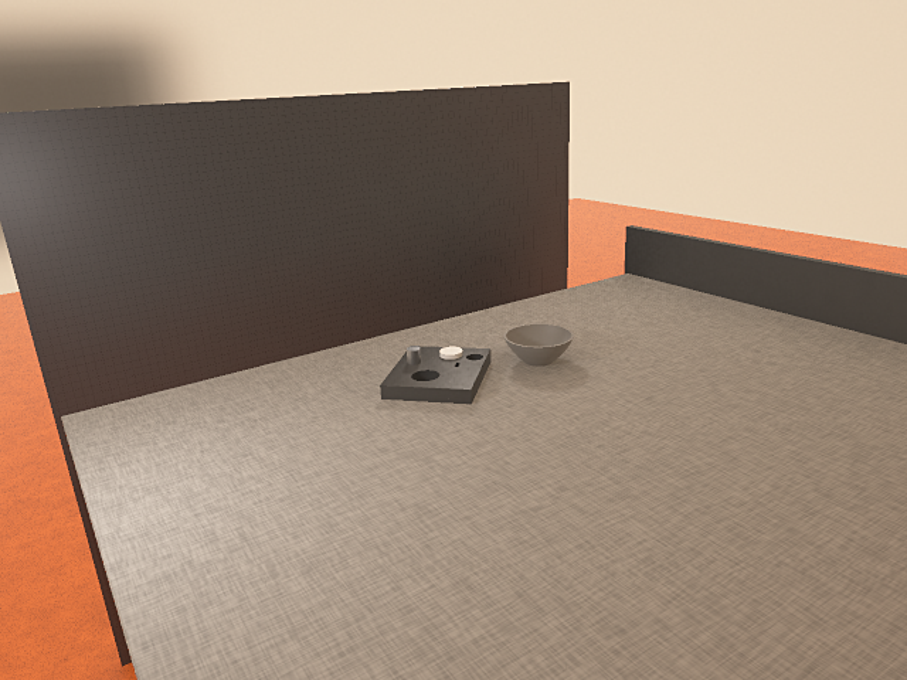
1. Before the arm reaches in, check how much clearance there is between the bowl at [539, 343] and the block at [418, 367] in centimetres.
3.1 cm
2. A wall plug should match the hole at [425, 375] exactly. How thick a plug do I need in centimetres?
4.7 cm
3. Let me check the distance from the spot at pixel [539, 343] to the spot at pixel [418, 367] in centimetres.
24.2 cm
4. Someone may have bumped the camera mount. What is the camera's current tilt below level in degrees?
20°
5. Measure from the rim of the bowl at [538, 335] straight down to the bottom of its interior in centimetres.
4.5 cm
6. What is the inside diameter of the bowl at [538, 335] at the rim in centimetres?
11.6 cm
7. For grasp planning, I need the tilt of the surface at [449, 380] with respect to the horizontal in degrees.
0°
